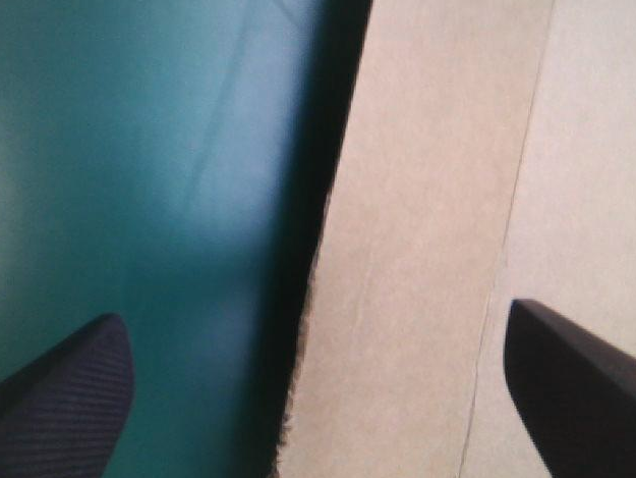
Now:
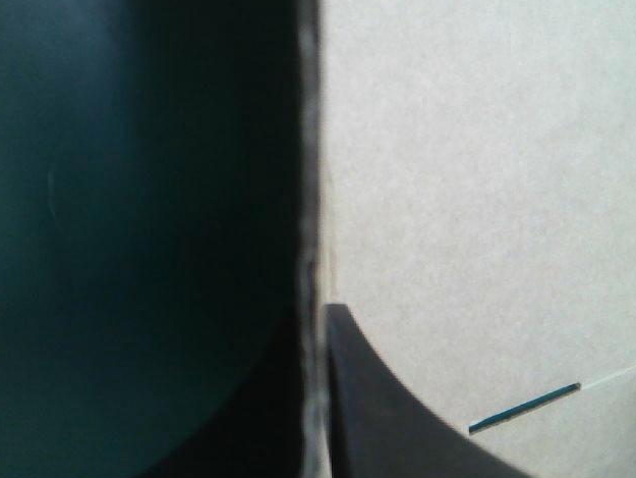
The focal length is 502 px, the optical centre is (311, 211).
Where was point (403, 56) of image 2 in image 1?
[561, 214]
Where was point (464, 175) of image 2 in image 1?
[587, 301]
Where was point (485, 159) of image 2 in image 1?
[602, 294]
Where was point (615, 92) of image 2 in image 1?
out of view
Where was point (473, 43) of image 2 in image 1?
[604, 216]
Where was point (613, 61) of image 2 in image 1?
out of view
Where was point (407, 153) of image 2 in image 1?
[554, 275]
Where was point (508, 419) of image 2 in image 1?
out of view
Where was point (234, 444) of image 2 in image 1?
on the gripper
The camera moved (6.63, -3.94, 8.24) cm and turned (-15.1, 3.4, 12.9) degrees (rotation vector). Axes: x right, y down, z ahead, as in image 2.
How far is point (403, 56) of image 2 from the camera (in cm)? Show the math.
Match in image 1: (561, 214)
Lens distortion: small
With the camera's turn undone = (561, 214) rotated by (15.1, -3.4, -12.9) degrees = (515, 27)
Shift in x = 515 − 403 = 112 px
Pixels from centre = 515 − 311 = 204 px
Depth = (focal length × move right − pixels from centre × move ahead) ÷ shift = (502 × 6.63 − 204 × 8.24) ÷ 112 = (3328.26 − 1680.96) ÷ 112 = 1647.3 ÷ 112 = 14.7 cm
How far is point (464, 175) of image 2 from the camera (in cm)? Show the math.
Match in image 1: (587, 301)
Lens distortion: small
With the camera's turn undone = (587, 301) rotated by (15.1, -3.4, -12.9) degrees = (548, 109)
Shift in x = 548 − 464 = 84 px
Pixels from centre = 548 − 311 = 237 px
Depth = (focal length × move right − pixels from centre × move ahead) ÷ shift = (502 × 6.63 − 237 × 8.24) ÷ 84 = (3328.26 − 1952.88) ÷ 84 = 1375.38 ÷ 84 = 16.4 cm
